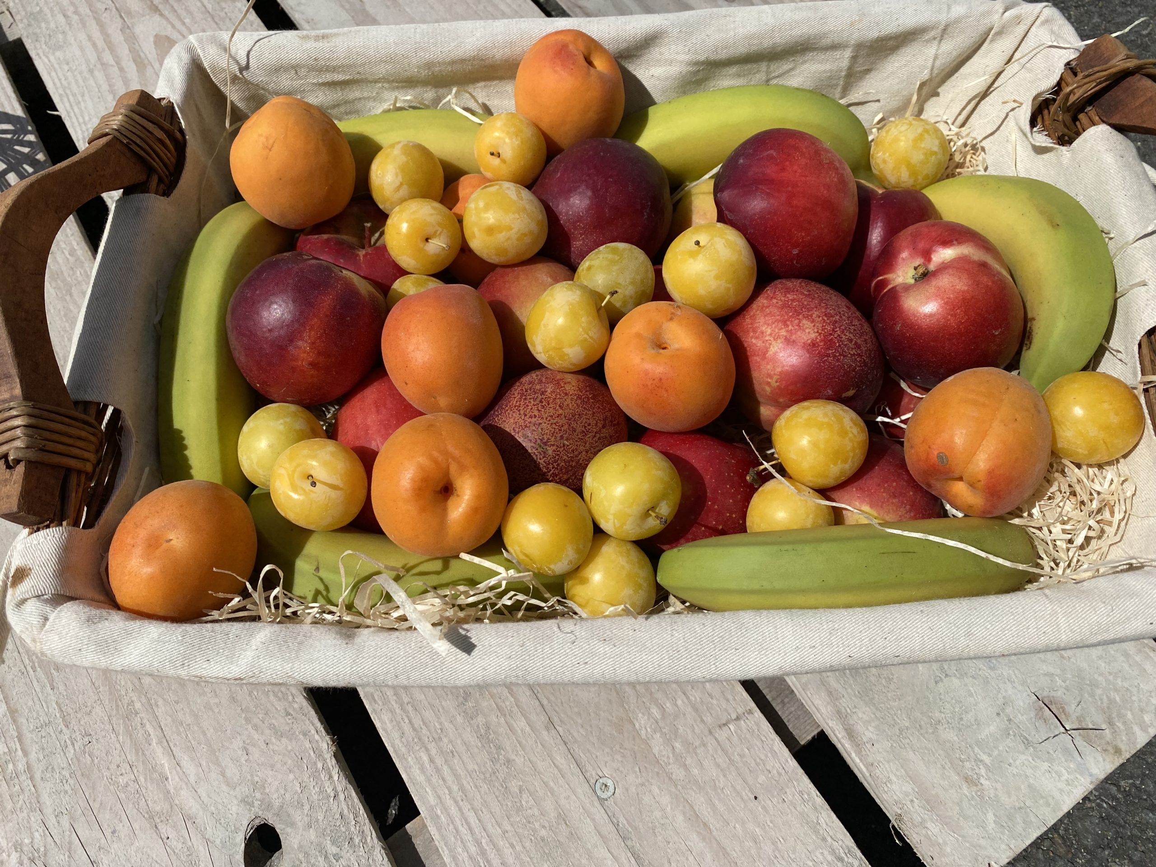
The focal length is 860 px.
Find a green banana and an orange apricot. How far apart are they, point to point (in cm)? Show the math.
Green banana: pixel (849, 566), depth ≈ 32.1 cm
Orange apricot: pixel (182, 550), depth ≈ 32.3 cm
Gap across the image ≈ 25.0 cm
Depth gap = 32.3 - 32.1 = 0.2 cm
Total distance = sqrt(gap across the image^2 + depth gap^2) = sqrt(25.0^2 + 0.2^2) = 25.0 cm
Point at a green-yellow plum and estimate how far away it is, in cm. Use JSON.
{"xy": [631, 490], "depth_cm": 33.6}
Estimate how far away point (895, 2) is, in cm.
44.4
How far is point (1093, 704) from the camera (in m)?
0.37
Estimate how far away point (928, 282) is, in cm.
38.1
